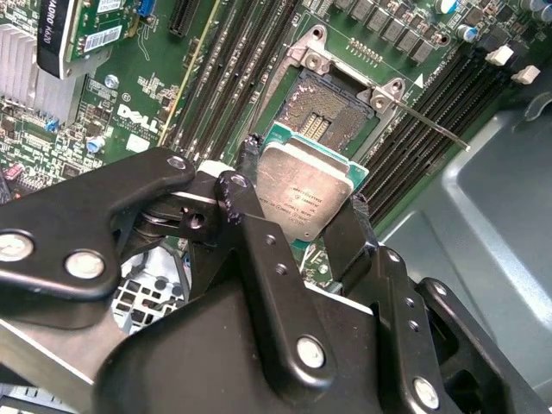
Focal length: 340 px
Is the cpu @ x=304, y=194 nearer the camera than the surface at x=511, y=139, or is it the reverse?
the cpu @ x=304, y=194
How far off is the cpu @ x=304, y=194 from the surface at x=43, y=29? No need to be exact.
12 cm
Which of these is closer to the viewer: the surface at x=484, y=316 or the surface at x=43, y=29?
the surface at x=43, y=29
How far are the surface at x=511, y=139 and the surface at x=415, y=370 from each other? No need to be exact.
18 cm
